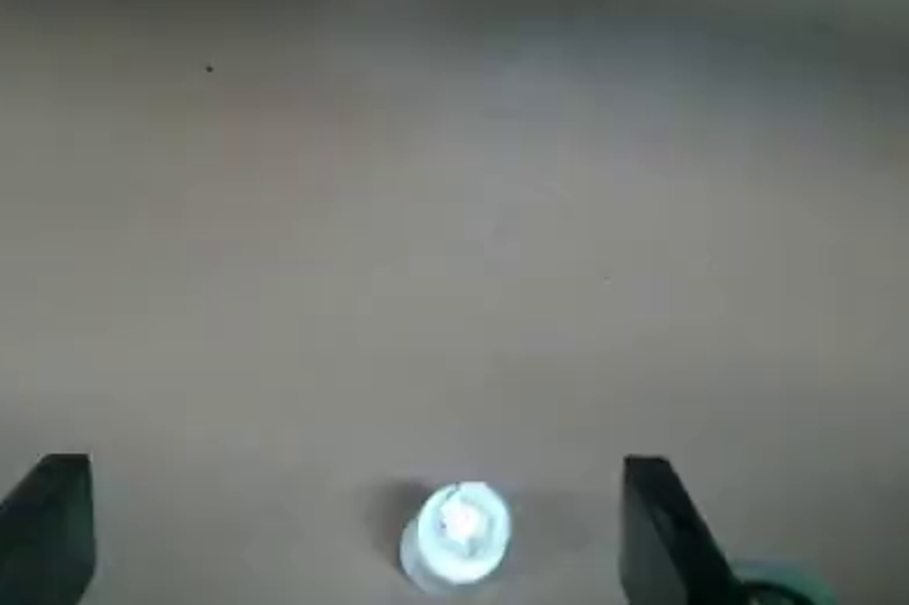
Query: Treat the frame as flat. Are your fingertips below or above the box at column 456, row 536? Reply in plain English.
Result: In the frame, the fingertips are above the box at column 456, row 536.
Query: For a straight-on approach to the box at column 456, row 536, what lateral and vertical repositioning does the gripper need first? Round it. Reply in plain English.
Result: Approximately 2 cm right and 10 cm down.
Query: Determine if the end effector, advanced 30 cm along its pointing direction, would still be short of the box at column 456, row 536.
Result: No
